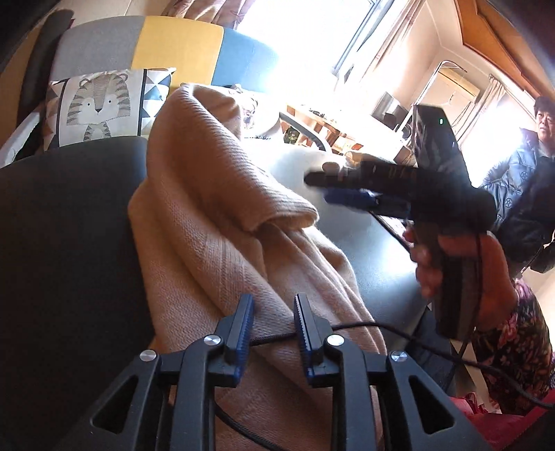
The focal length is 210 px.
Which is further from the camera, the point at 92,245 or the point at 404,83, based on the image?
the point at 404,83

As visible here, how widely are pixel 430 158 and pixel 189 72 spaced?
3.077 ft

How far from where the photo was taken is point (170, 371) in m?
0.066

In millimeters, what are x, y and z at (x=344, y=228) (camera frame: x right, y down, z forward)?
(131, -29, 383)

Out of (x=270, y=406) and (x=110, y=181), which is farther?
(x=110, y=181)

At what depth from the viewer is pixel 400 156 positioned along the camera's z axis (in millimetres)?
2306

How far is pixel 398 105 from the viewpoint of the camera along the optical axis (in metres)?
1.929

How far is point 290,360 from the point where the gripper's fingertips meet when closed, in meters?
0.039

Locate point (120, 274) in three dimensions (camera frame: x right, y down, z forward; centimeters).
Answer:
(-13.4, 2.7, 15.2)

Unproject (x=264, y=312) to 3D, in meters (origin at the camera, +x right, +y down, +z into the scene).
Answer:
(-0.006, 0.040, 0.123)

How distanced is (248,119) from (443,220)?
0.877 metres

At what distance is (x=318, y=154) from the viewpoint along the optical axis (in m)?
0.622

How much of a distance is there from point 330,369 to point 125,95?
0.854 meters

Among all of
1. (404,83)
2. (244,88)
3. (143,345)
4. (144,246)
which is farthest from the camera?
(404,83)

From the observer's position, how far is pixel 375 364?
0.070 meters

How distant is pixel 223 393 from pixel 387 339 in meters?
0.225

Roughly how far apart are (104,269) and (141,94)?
0.708m

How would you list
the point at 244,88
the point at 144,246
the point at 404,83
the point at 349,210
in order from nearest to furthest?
1. the point at 144,246
2. the point at 349,210
3. the point at 244,88
4. the point at 404,83

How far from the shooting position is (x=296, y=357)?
110 mm

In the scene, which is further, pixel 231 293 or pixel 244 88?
pixel 244 88

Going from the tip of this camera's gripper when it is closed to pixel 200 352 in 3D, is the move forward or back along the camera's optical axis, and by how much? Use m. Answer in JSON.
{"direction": "back", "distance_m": 0.058}

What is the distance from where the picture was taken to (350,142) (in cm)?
133.4

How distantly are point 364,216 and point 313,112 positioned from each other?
1148 mm

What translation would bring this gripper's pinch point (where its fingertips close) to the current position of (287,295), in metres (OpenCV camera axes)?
(0.010, 0.004, 0.029)

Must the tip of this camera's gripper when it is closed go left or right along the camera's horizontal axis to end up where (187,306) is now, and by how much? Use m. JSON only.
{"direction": "left", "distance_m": 0.054}

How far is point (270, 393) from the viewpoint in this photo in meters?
0.109

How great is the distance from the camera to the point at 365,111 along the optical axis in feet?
5.069
